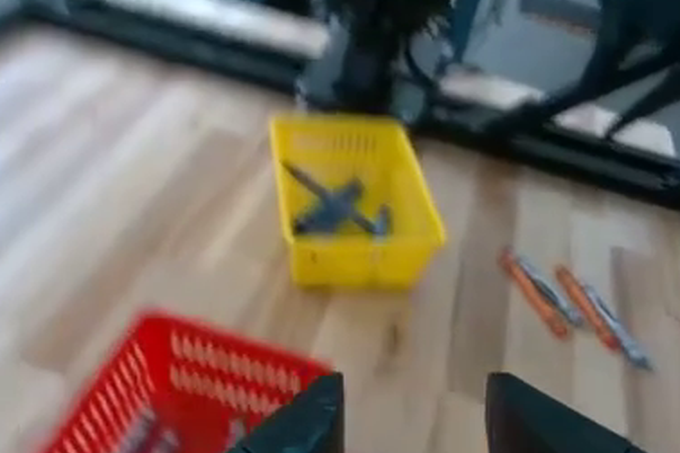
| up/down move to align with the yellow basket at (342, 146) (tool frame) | Up 1 cm. |
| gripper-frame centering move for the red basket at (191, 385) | Left 12 cm, then down 11 cm. |
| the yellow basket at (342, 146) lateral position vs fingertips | Left 3 cm. |
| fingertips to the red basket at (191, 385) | 26 cm. |
